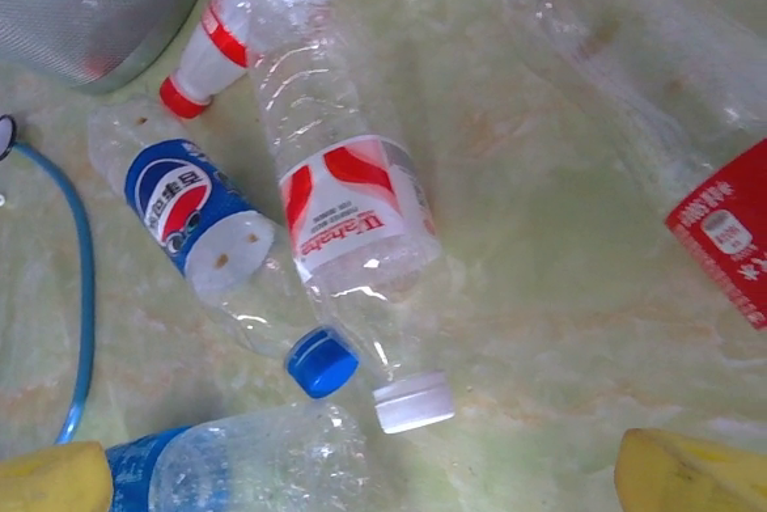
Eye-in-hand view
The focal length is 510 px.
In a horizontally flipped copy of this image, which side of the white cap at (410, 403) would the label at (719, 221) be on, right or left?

left

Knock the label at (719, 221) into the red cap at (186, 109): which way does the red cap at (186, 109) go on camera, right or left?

left

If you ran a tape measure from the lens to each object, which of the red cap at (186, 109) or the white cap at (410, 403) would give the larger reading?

the red cap

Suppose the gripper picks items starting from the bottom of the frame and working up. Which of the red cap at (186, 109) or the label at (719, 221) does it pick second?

the red cap

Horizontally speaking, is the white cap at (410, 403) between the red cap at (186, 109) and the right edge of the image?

yes

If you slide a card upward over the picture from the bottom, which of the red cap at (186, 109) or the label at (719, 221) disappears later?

the red cap

